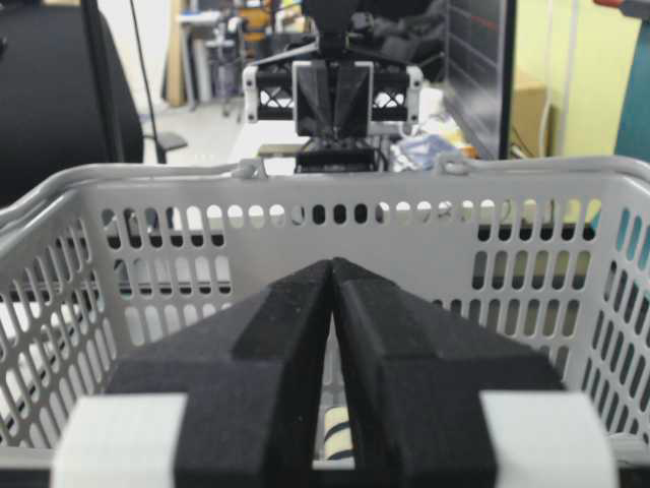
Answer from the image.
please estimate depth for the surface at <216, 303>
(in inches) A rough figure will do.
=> Approx. 21 inches.
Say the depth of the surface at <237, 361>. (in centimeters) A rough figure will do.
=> Approx. 9 centimeters.
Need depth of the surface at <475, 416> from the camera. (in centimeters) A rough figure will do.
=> Approx. 8 centimeters.
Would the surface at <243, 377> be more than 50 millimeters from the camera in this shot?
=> Yes.
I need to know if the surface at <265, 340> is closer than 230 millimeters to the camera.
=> Yes.
